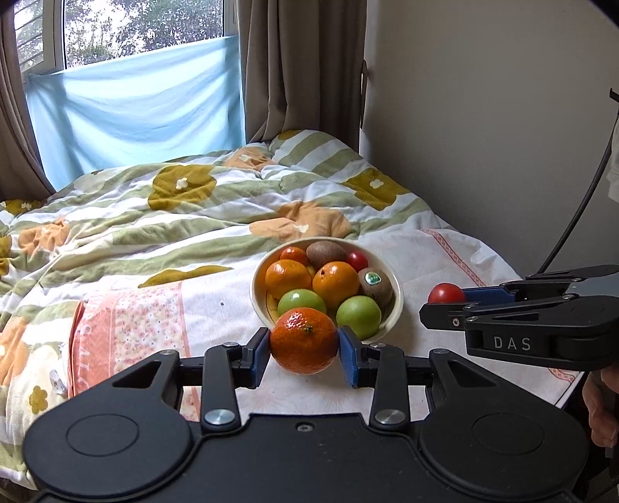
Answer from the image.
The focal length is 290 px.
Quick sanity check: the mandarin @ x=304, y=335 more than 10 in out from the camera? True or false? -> false
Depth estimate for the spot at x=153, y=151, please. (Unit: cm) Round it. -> roughly 127 cm
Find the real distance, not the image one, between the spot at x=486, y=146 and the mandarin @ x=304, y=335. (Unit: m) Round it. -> roughly 1.01 m
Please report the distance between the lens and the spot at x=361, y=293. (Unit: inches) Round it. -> roughly 14 in
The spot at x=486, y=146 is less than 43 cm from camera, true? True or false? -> false
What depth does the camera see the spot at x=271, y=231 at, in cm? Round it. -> roughly 78 cm
